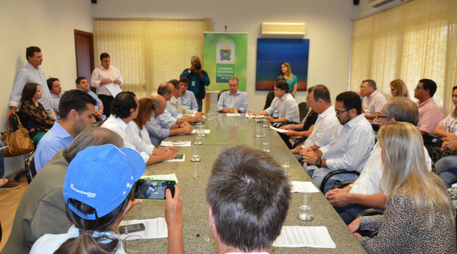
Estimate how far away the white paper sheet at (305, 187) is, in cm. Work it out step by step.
Endpoints: (291, 189), (319, 190)
True size ≈ 18.5 cm
Size in the image = sqrt((319 - 291)^2 + (190 - 189)^2) = 28 px
Focal length ≈ 350 px
Depth = focal length * true size / size in the image = 350 * 18.5 / 28 = 231.2 cm
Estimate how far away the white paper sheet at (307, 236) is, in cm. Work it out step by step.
Endpoints: (273, 242), (335, 244)
True size ≈ 28.8 cm
Size in the image = sqrt((335 - 273)^2 + (244 - 242)^2) = 62 px
Depth = focal length * true size / size in the image = 350 * 28.8 / 62 = 162.6 cm
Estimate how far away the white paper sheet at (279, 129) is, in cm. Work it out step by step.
Endpoints: (269, 126), (288, 131)
True size ≈ 24.8 cm
Size in the image = sqrt((288 - 269)^2 + (131 - 126)^2) = 20 px
Depth = focal length * true size / size in the image = 350 * 24.8 / 20 = 434.0 cm
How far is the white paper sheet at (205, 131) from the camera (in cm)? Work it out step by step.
Endpoints: (192, 131), (210, 131)
True size ≈ 22.4 cm
Size in the image = 210 - 192 = 18 px
Depth = focal length * true size / size in the image = 350 * 22.4 / 18 = 435.6 cm
